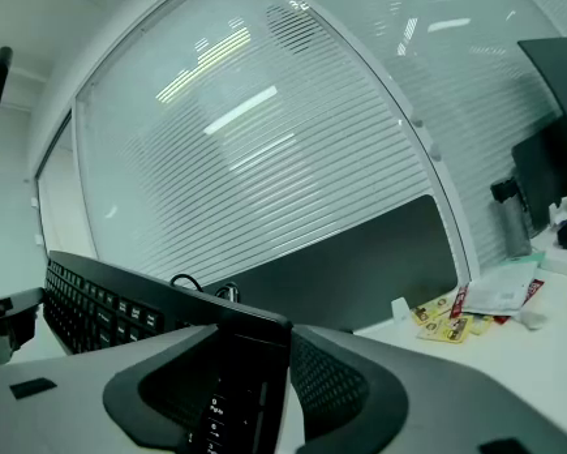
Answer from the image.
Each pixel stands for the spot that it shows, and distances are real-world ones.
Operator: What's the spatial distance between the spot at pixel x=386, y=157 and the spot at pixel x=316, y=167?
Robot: Roughly 16.5 centimetres.
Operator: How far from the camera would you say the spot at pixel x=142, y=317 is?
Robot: Estimated at 9.7 centimetres.
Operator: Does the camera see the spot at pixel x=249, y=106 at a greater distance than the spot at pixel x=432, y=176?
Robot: Yes.
